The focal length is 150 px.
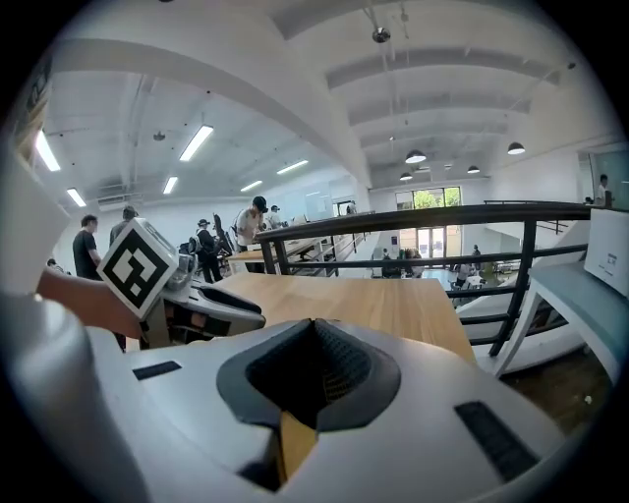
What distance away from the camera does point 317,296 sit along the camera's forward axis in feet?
1.786

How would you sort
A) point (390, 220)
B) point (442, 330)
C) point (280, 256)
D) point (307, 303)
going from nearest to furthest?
point (442, 330) → point (307, 303) → point (390, 220) → point (280, 256)

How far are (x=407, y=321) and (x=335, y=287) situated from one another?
31.0cm

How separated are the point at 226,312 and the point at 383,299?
45.2 centimetres

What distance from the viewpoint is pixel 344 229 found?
0.699 meters

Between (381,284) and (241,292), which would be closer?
(381,284)

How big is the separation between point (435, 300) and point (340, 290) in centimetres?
33.2

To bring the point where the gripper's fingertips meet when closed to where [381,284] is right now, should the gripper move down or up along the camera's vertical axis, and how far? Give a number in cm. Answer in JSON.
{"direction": "down", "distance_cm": 9.0}

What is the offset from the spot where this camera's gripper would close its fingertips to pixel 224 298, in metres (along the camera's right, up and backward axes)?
(-0.128, -0.023, -0.091)

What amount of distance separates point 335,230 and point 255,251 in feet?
4.925

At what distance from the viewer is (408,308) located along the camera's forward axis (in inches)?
14.41

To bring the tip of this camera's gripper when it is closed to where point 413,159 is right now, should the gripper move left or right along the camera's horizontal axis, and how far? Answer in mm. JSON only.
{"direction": "right", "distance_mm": 2425}

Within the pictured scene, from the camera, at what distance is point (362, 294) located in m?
0.503

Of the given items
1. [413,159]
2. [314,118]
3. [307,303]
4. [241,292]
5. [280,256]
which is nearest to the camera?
[307,303]

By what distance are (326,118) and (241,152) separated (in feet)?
10.907

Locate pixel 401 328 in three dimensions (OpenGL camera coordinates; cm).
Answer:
(21.3, -19.8, -30.5)

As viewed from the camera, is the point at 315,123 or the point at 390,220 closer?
the point at 390,220

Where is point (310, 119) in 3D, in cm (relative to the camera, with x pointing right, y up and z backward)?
(-5.0, 161.2, -152.5)

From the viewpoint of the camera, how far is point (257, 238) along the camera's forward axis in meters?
0.998

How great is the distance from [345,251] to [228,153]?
4.589 m

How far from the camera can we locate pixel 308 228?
795mm

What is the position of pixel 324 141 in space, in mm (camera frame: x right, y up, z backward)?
(161, 1581, -1947)

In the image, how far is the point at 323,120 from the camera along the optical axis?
1885mm

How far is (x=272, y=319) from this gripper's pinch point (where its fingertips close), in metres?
0.398

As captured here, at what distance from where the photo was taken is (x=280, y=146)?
4.213 meters

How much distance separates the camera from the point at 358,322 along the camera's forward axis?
1.193 ft

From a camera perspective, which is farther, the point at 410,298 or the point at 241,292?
the point at 241,292
